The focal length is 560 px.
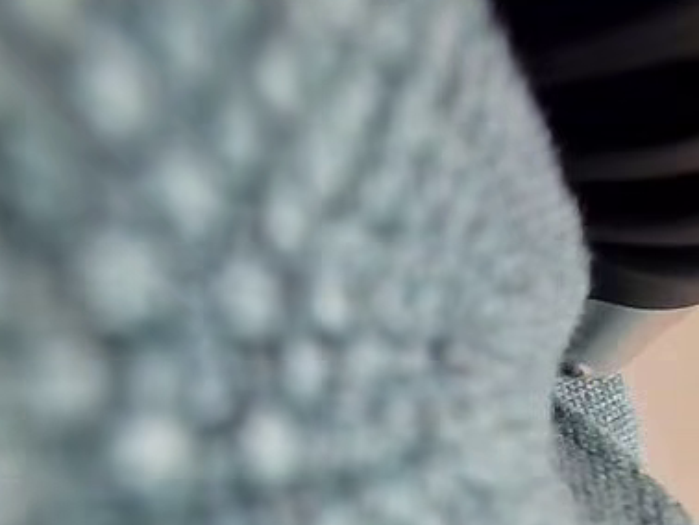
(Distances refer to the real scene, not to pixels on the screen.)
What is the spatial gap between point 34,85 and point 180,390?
0.02 metres

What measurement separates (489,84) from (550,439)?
5.5cm

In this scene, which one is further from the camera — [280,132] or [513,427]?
[513,427]

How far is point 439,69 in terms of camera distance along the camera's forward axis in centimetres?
7.0

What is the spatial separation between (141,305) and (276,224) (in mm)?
10

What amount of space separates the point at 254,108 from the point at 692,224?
0.08 meters

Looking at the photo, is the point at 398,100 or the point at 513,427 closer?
the point at 398,100

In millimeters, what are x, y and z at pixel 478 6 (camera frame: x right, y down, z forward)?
(17, -33, 80)

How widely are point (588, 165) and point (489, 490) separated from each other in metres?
0.05

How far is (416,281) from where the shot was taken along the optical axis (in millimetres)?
61

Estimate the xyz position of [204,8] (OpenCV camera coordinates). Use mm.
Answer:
(-10, -16, 40)

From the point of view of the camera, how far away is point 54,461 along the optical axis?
2.8cm

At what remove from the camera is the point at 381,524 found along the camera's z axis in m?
0.05

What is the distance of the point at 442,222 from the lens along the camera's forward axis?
6.7 centimetres

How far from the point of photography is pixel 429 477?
0.208 ft

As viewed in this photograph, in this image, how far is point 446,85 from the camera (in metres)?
0.07

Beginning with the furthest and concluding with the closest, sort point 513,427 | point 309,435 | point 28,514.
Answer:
point 513,427 → point 309,435 → point 28,514

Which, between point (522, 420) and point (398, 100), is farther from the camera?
point (522, 420)

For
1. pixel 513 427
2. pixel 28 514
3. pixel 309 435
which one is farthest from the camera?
pixel 513 427

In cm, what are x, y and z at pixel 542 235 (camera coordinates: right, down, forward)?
(3.1, -0.4, 9.3)

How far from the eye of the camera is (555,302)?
9.6cm

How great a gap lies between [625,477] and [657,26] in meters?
0.07

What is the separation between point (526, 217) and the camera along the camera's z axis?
9.0 centimetres
